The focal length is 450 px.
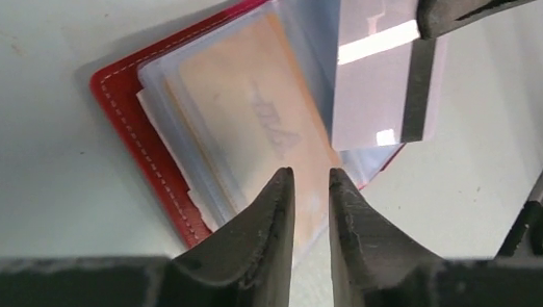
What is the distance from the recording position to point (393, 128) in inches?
7.92

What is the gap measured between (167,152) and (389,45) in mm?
100

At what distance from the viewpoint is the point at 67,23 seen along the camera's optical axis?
141 millimetres

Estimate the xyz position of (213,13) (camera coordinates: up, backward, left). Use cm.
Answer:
(5.4, -17.2, 2.2)

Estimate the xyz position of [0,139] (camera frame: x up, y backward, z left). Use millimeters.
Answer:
(4, -132, 75)

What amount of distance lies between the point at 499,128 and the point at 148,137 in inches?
10.79

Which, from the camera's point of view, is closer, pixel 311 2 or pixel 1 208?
pixel 1 208

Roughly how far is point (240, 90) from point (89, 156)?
0.055 metres

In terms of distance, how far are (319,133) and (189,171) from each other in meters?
0.061

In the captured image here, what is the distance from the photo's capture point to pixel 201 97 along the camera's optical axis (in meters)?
0.154

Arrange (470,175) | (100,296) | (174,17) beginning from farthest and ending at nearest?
(470,175) → (174,17) → (100,296)

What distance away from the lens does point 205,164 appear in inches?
6.19

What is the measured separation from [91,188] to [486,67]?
27.8cm

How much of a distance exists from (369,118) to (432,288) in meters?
0.168

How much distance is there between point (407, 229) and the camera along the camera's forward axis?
0.249 metres

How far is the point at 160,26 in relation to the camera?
0.159 meters

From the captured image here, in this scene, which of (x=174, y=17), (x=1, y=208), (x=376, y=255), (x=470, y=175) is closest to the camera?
(x=376, y=255)

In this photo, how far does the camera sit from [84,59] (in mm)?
145

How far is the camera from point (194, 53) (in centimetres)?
15.3

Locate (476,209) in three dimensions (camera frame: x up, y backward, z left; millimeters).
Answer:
(-39, -299, -142)

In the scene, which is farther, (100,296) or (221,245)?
(221,245)

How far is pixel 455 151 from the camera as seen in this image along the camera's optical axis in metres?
0.281

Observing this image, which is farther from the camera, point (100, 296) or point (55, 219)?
point (55, 219)
